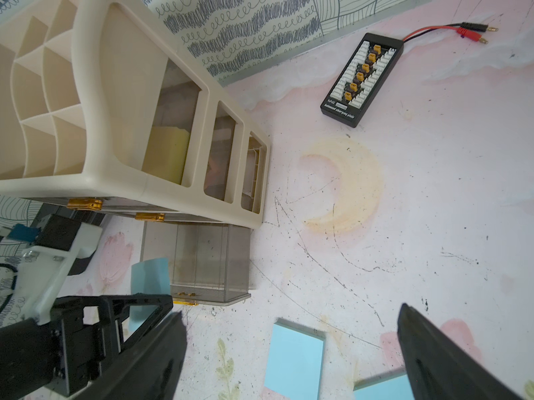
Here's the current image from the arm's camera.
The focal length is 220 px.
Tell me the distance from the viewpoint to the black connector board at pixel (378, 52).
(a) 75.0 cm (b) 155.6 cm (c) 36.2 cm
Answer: c
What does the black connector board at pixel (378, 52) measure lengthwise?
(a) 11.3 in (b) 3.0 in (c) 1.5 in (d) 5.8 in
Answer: d
